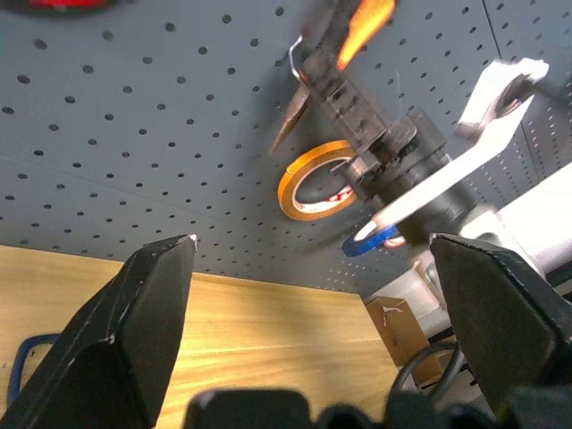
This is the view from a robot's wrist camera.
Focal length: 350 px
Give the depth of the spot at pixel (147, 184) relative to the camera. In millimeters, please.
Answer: 285
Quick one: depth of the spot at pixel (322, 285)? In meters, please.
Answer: 0.578
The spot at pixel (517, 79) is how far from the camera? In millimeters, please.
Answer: 161
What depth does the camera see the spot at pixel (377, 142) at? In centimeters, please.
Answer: 20.0
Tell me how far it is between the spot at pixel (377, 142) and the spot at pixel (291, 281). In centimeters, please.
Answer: 35.2
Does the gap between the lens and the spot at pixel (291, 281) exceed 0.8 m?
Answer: No
